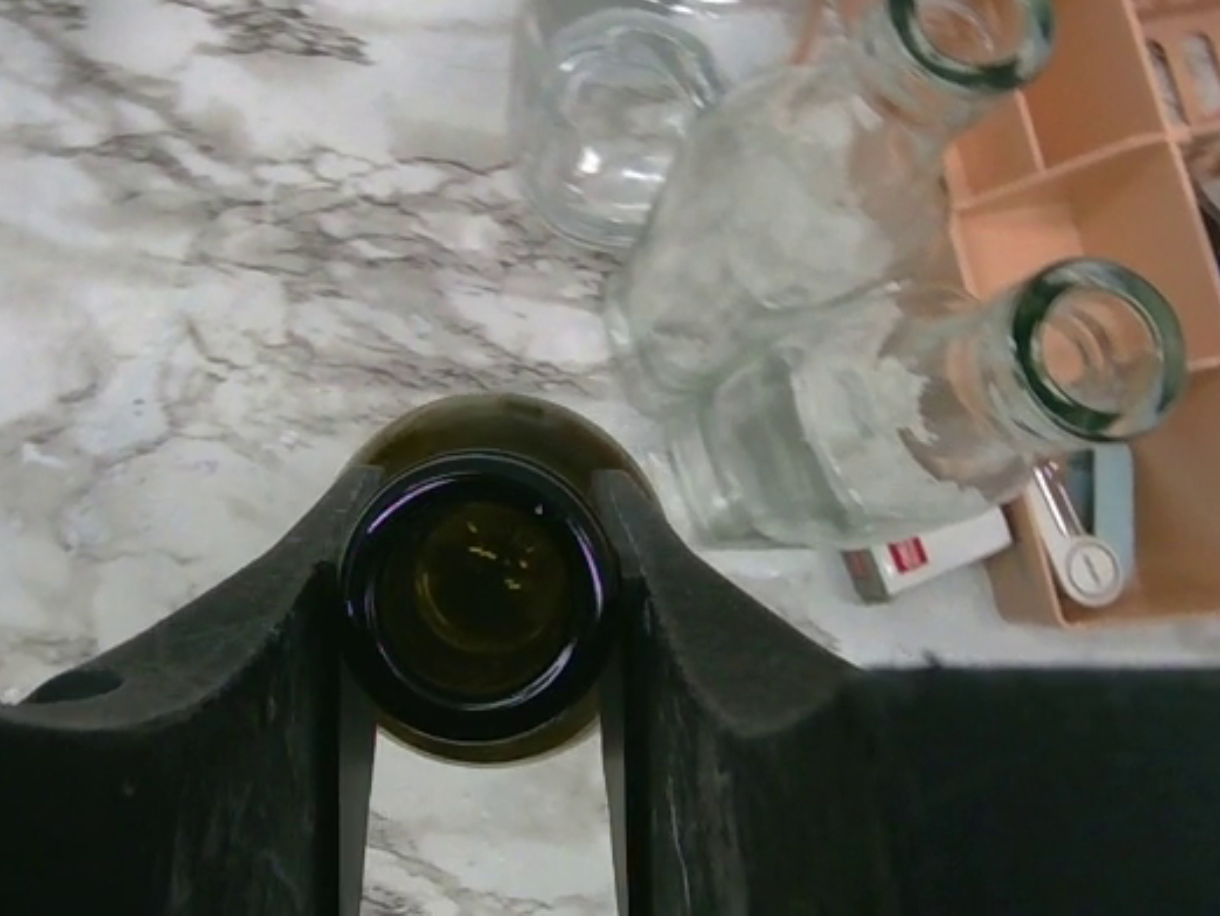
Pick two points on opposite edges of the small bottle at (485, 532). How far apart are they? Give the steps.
True size: about 4.9 cm
Edges: (440, 755), (514, 396)
Apparent size = sqrt((514 - 440)^2 + (755 - 396)^2) = 367 px
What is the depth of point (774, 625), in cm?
8.8
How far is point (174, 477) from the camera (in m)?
0.40
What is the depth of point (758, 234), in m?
0.24
